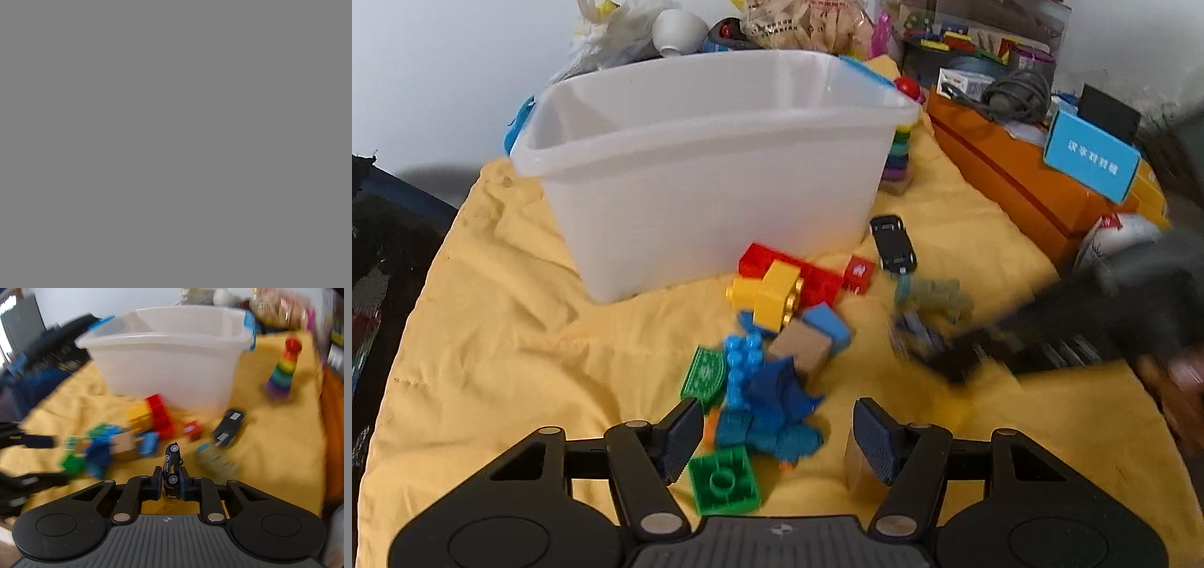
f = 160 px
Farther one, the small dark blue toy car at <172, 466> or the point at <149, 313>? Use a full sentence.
Of the pair the small dark blue toy car at <172, 466> and the point at <149, 313>, the one farther out is the point at <149, 313>.
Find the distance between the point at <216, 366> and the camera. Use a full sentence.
The range from the camera to the point at <216, 366> is 0.16 m.
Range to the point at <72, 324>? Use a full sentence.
The point at <72, 324> sits 0.43 m from the camera.
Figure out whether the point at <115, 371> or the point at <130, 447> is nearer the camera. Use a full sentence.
Of the point at <130, 447> and the point at <115, 371>, the shallower in depth is the point at <130, 447>.
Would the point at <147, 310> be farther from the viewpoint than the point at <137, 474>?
yes
